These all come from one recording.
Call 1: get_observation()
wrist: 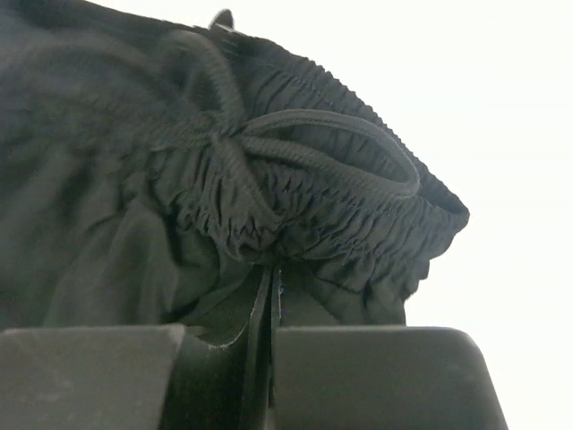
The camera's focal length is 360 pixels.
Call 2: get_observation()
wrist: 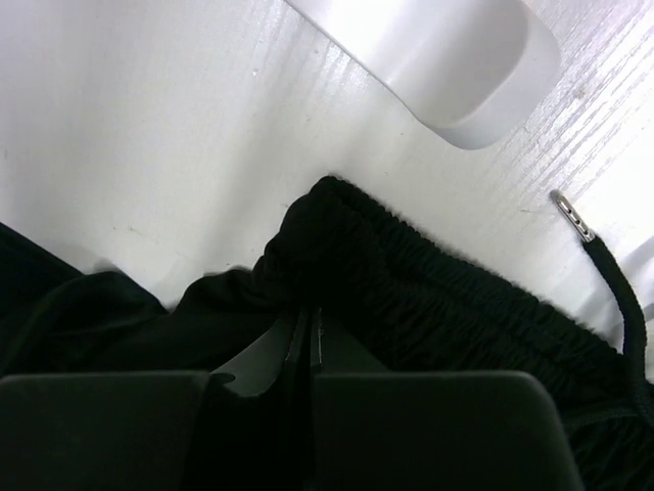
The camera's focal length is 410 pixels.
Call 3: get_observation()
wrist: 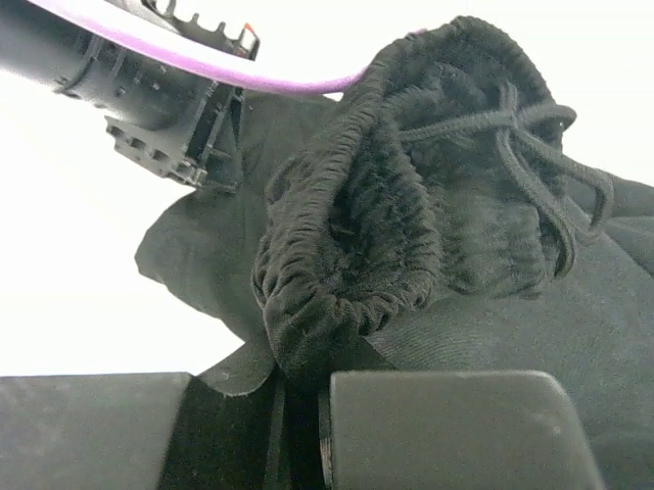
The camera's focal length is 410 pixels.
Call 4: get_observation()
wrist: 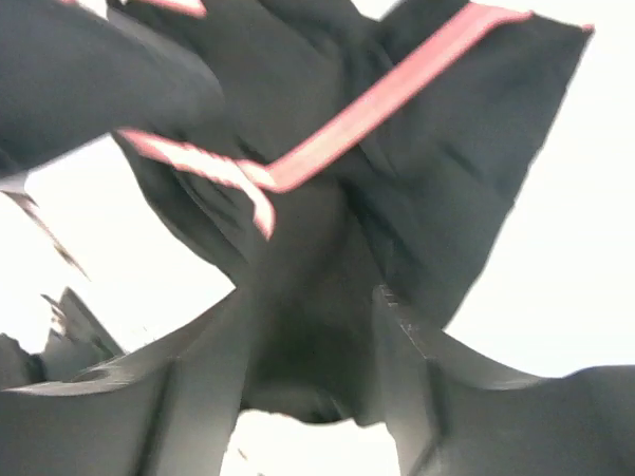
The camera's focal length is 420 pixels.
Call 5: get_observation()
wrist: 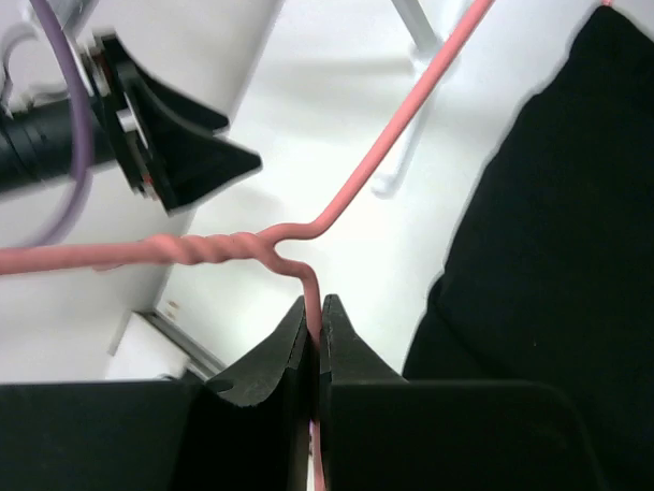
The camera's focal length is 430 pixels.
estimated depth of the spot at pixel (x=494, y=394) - 0.033 m.
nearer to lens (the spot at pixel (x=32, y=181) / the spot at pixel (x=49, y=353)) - The spot at pixel (x=32, y=181).
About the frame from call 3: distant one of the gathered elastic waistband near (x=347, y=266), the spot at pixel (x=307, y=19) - The spot at pixel (x=307, y=19).
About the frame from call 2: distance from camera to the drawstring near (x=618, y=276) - 0.125 m.
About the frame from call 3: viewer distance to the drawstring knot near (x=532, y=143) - 0.153 m.
